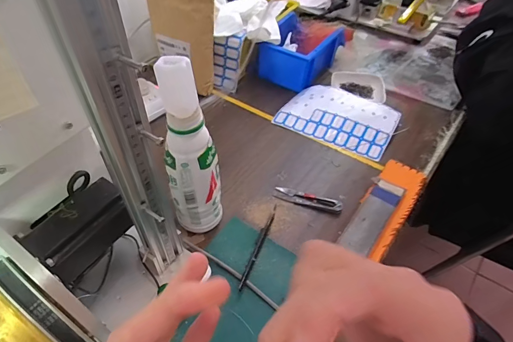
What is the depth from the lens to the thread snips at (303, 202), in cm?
52.1
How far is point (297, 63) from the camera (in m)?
0.653
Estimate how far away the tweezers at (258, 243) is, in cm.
47.4
